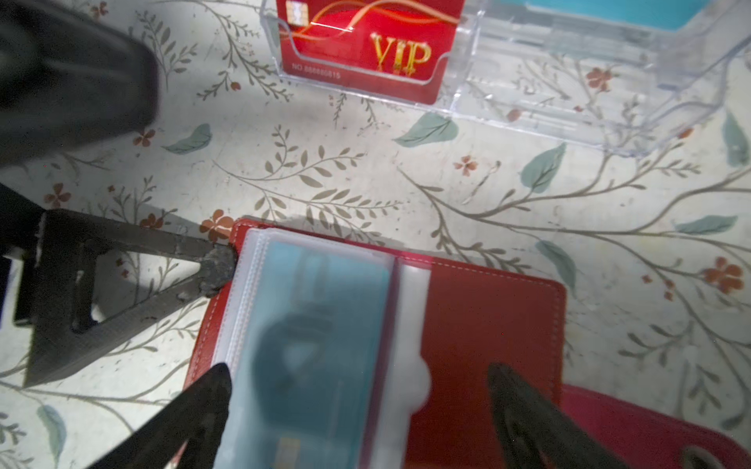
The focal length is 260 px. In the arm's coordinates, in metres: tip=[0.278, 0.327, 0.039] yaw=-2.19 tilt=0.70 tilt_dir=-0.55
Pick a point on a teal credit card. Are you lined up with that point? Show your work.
Teal credit card: pixel (306, 365)
Spot straight below the gripper: (361, 367)
Offset right in the image ~ -0.023 m
Offset up in the image ~ 0.001 m
Image right, in the arm's axes = (cos(yaw), sin(yaw)) = (cos(-2.19), sin(-2.19)) = (-0.580, -0.814)
Image up, in the arm's axes = (-sin(yaw), cos(yaw)) = (0.814, -0.580)
Move = offset right * image right + offset up * image up = -0.023 * (-0.580, -0.814) + 0.001 * (0.814, -0.580) = (0.014, 0.018) m
New position = tip + move = (0.278, 0.327) + (0.014, 0.018) = (0.292, 0.345) m
Distance to move = sqrt(0.014**2 + 0.018**2) = 0.023 m
Lined up (within 0.02 m)? 0.023 >= 0.02, so no
